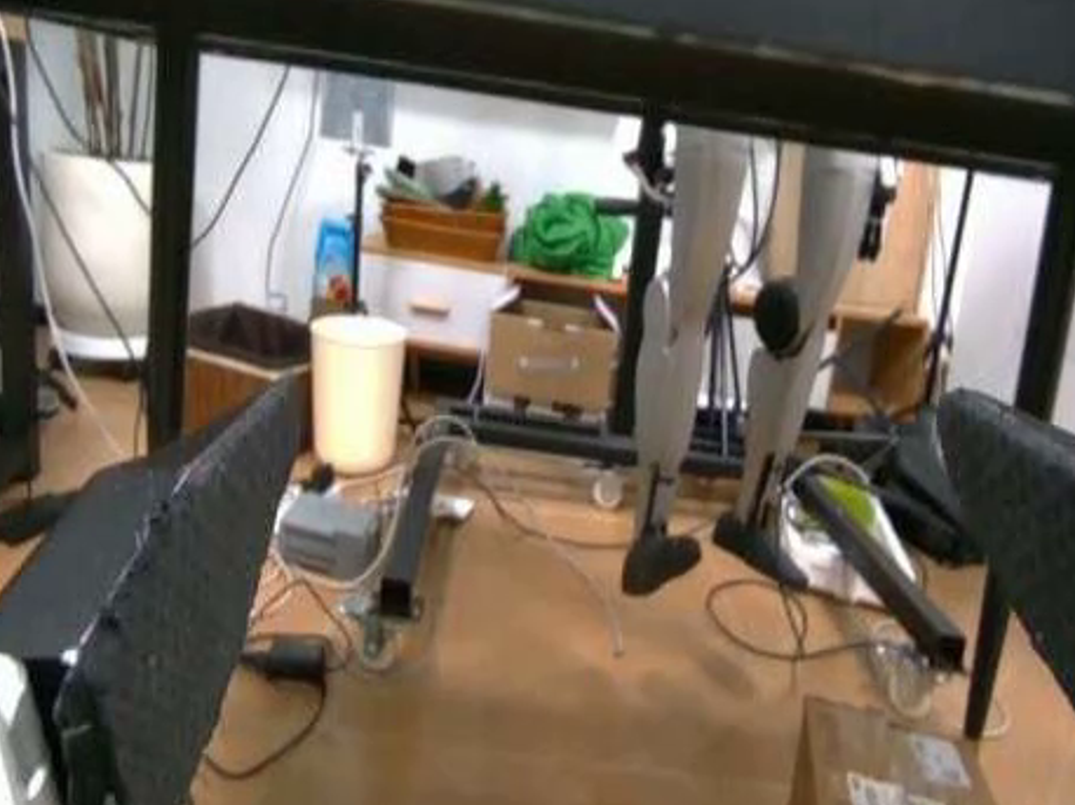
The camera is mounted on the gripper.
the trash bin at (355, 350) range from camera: 6 feet
